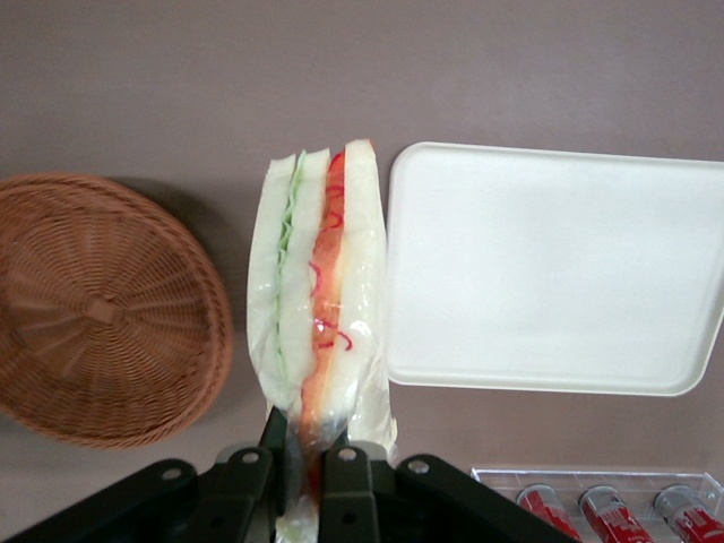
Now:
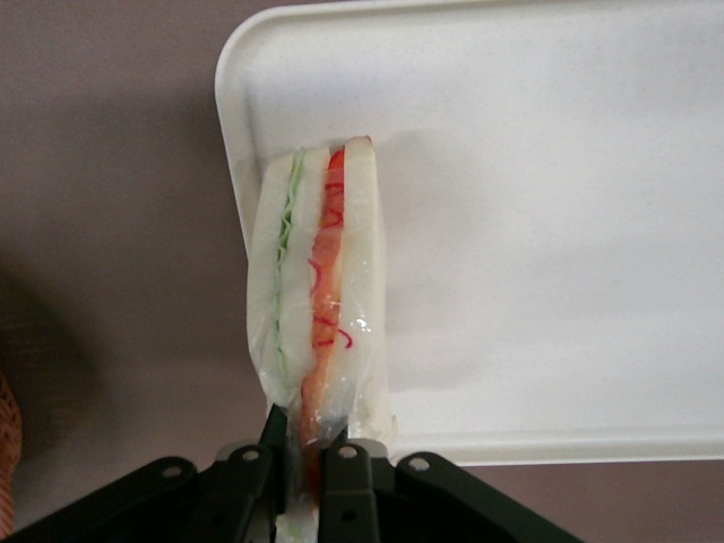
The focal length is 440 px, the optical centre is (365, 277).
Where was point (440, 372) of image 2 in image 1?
[469, 329]
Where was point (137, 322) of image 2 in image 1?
hidden
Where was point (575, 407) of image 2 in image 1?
[540, 359]
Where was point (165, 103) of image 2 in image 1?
hidden
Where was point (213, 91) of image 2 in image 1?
[385, 170]
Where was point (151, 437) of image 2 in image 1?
hidden
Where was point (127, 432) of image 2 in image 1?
hidden
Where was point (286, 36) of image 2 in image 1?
[425, 152]
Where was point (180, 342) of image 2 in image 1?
hidden
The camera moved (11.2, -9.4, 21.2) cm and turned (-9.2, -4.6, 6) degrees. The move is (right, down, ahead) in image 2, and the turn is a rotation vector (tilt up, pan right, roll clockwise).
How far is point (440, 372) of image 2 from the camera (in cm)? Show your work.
Same point in image 1: (469, 329)
Lens distortion: small
Without the rotation = (469, 329) rotated by (9.2, 4.6, -6) degrees = (508, 245)
Shift in y = 245 − 372 = -127 px
Pixels from centre = 245 − 277 = -32 px
Depth = (focal length × move down − pixels from centre × move ahead) / shift = (440 × (-9.4) − (-32) × 21.2) / (-127) = (-4136 − (-678.4)) / (-127) = -3457.6 / (-127) = 27.2 cm
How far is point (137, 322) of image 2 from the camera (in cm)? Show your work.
Same point in image 1: hidden, so can't triangulate
Estimated depth ≈ 26.4 cm
